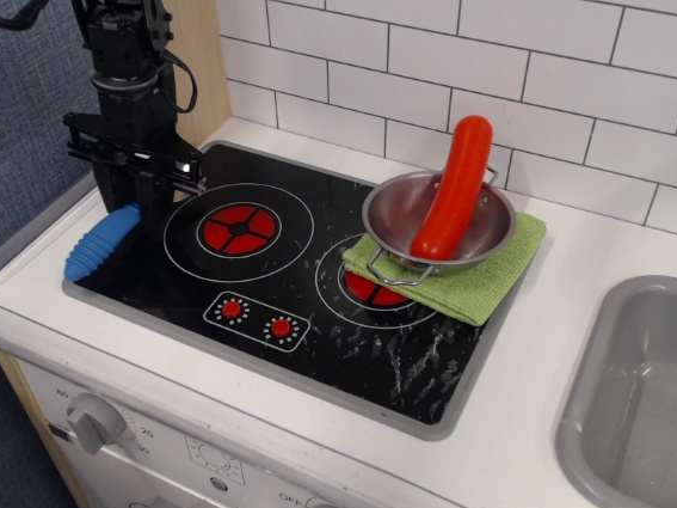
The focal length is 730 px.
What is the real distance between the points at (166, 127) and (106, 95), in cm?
4.8
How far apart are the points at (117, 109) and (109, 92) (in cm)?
1.1
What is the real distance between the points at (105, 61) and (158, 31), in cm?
3.5
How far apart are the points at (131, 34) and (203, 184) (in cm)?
10.3
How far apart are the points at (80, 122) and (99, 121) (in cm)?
1.2
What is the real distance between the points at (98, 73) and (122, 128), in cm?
3.7
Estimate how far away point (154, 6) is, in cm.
41.9
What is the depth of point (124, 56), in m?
0.422
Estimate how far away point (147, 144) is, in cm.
46.4
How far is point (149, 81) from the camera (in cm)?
43.5
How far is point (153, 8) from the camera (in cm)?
42.1
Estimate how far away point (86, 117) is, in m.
0.482
